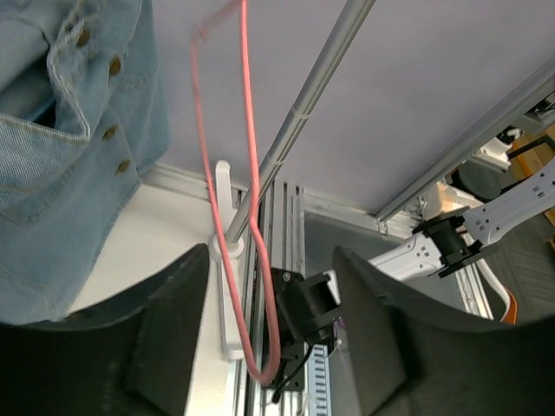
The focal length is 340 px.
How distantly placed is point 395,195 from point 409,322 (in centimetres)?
74.7

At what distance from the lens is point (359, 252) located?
741 millimetres

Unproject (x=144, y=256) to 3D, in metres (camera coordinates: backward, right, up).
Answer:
(-0.540, -0.215, -0.072)

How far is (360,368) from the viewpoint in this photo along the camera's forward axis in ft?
0.36

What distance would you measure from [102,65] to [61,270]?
211 millimetres

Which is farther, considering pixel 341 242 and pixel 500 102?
pixel 341 242

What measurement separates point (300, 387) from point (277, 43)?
522 mm

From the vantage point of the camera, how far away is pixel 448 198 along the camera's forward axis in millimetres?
869

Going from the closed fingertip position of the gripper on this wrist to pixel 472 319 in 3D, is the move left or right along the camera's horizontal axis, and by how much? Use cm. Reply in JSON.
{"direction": "right", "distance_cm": 4.4}

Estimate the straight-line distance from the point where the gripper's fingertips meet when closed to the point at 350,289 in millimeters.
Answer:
39

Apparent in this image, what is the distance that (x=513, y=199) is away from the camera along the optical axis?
0.50 meters

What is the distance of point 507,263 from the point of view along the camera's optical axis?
7.889 feet

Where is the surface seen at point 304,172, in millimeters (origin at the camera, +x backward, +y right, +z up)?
(-726, 56, 84)

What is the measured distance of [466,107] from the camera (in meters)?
0.58

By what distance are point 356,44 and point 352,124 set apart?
151 mm

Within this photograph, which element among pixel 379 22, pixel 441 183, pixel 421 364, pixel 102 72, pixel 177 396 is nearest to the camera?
pixel 421 364

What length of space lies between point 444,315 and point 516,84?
0.63 meters

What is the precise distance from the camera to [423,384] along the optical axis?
0.212 ft

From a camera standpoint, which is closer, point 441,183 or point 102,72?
point 102,72

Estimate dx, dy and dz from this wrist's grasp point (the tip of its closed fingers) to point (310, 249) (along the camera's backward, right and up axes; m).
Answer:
(-0.541, 0.067, -0.058)

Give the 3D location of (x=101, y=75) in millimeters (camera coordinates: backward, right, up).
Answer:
(-297, -158, 120)

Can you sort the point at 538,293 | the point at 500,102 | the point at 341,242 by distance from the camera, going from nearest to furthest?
the point at 500,102 < the point at 341,242 < the point at 538,293

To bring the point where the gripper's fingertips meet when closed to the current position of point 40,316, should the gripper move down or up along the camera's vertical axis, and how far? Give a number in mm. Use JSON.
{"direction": "down", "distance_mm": 86}

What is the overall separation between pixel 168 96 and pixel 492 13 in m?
0.50

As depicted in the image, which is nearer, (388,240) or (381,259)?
(381,259)

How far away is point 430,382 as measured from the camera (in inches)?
2.44

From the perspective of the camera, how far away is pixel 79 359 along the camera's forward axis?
0.05m
